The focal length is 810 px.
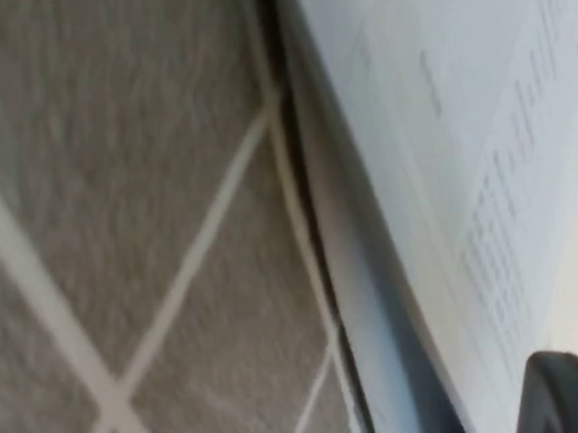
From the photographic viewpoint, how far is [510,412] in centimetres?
16.7

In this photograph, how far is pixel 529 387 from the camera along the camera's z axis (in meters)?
0.11

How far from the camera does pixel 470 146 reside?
0.14 meters

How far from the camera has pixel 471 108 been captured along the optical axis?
0.14 meters

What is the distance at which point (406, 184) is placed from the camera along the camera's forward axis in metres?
0.11

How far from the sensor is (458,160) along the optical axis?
0.13 meters

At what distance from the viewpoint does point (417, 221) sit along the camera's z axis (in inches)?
4.60

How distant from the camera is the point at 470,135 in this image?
13.5 cm

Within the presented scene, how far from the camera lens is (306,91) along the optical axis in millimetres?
97
